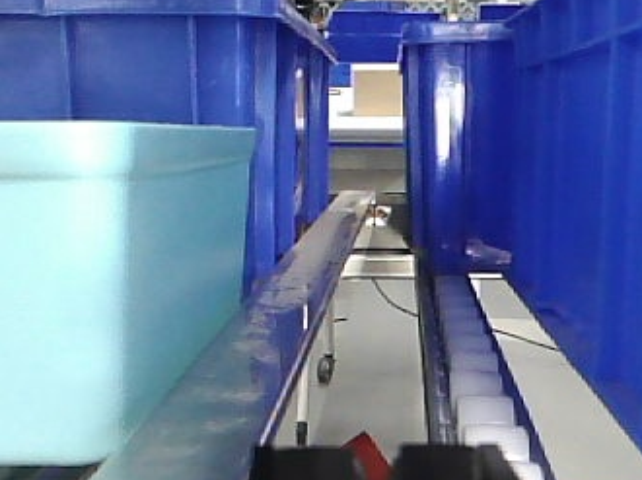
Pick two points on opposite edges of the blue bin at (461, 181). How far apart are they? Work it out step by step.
Actual span ≈ 17.7 cm
Edge pixels: (456, 24), (465, 271)
Apparent span = √((465 − 456)² + (271 − 24)²) = 247 px
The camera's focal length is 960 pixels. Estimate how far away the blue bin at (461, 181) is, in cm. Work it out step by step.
Distance = focal length × actual span / apparent span = 960 × 17.7 / 247 = 68.8 cm
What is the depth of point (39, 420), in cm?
29.3
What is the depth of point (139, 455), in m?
0.308
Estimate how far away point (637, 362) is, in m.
0.325
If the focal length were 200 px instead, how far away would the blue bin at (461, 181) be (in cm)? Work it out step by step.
Distance = focal length × actual span / apparent span = 200 × 17.7 / 247 = 14.3 cm
